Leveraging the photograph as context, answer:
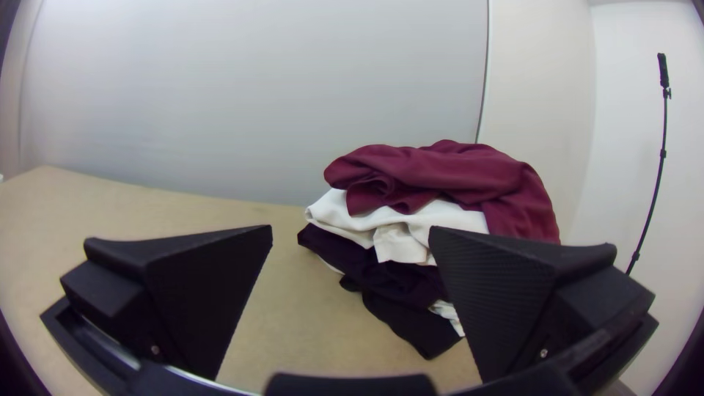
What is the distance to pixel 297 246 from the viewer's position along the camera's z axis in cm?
38.4

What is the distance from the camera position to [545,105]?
0.556 metres

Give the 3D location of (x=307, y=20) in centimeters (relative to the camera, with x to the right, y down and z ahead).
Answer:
(-10.9, -35.8, 53.1)

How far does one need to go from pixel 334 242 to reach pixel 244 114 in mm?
394

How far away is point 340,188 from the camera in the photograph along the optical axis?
0.282 metres

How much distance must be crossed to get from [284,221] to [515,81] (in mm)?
746

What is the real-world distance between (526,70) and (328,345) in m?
0.821

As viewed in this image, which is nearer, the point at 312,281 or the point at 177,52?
the point at 312,281

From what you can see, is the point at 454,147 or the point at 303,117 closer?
the point at 454,147

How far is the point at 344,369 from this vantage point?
0.172 m

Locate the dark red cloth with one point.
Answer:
(448, 175)

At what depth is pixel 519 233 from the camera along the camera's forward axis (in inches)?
7.92

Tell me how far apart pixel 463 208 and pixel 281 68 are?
0.501 metres

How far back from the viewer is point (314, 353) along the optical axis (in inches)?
7.39

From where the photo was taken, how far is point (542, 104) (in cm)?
56.4

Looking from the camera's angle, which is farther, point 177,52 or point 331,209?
point 177,52

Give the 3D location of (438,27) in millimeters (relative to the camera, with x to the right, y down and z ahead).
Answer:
(247, -403, 611)

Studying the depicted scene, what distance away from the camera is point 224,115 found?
0.535 meters
